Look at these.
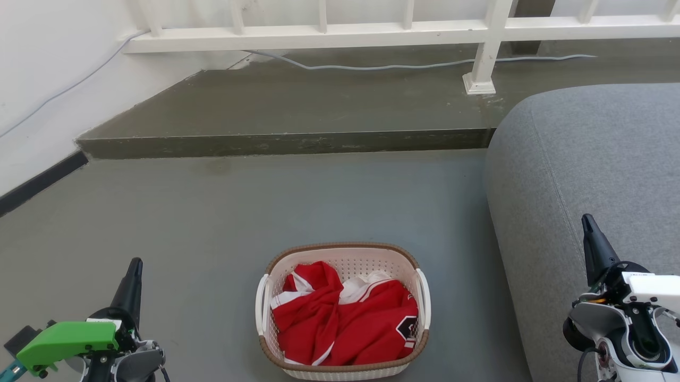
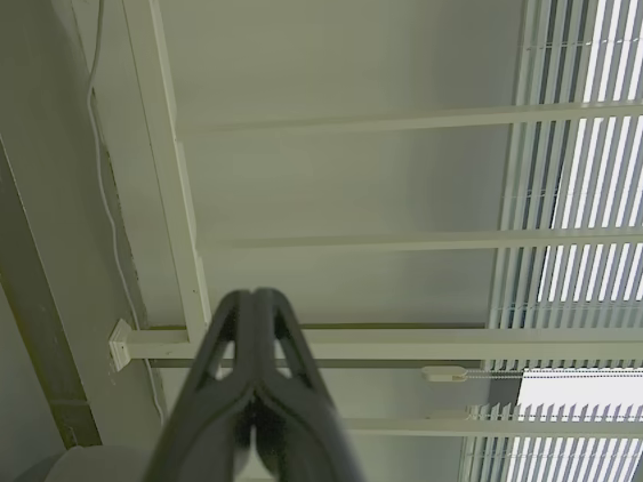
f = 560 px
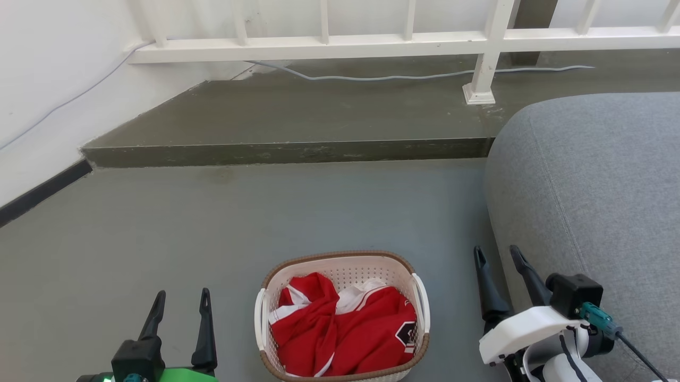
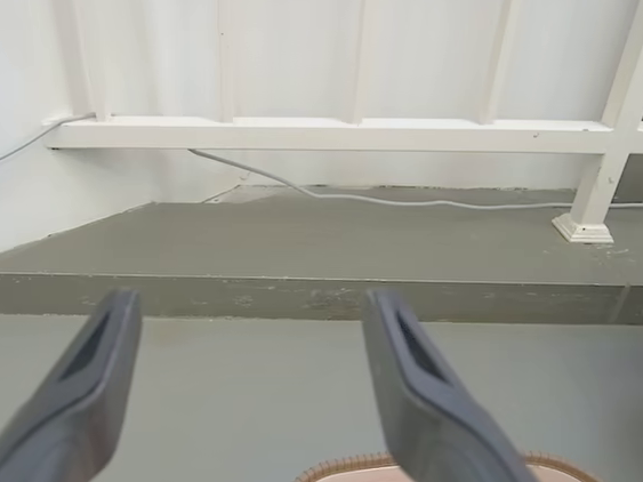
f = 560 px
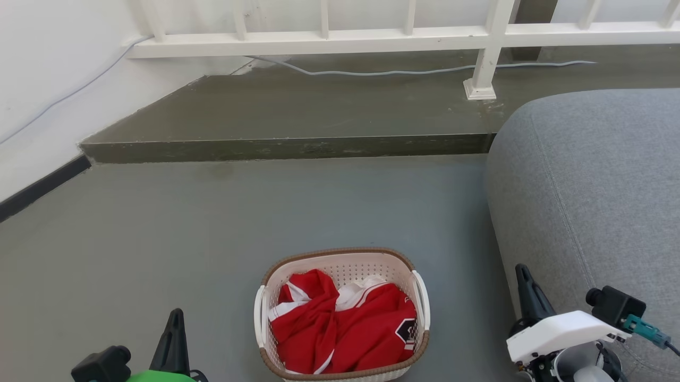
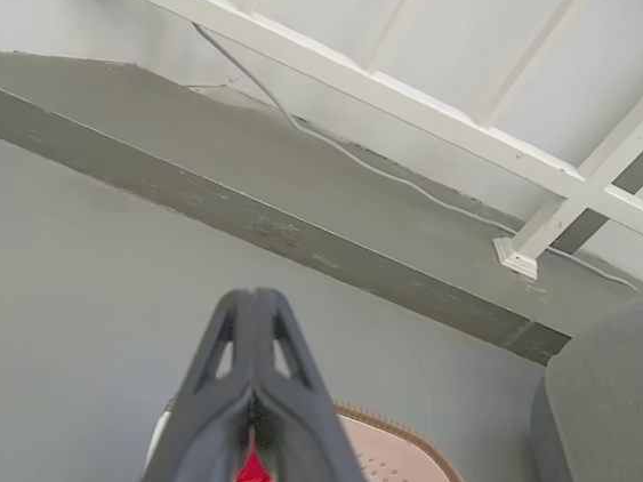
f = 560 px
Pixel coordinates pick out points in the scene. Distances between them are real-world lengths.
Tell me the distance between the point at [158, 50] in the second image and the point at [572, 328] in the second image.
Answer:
82.0 cm
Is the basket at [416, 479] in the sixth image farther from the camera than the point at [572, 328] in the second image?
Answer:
no
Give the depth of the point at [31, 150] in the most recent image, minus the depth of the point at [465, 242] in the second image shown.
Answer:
-12.3 cm
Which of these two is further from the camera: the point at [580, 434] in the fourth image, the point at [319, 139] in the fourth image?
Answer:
the point at [319, 139] in the fourth image
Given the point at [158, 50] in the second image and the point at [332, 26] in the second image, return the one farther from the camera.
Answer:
the point at [332, 26] in the second image
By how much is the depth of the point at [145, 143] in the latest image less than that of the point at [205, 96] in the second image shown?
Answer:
22.1 cm
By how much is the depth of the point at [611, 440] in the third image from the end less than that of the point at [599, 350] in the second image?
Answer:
27.7 cm
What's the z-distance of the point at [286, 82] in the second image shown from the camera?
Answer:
98.7 cm
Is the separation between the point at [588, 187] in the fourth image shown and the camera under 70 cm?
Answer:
no
